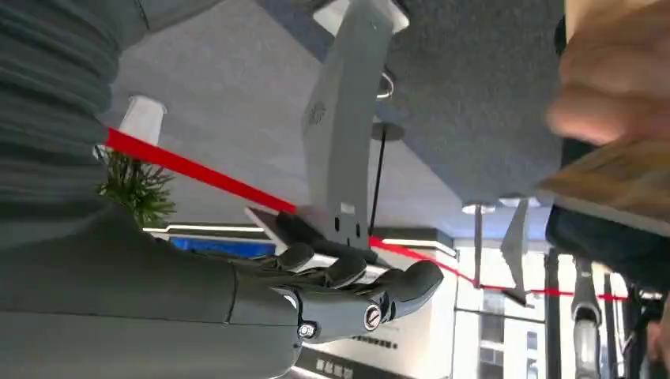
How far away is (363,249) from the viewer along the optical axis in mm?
1183

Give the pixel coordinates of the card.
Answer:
(621, 178)

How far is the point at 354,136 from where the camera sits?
1.289 m
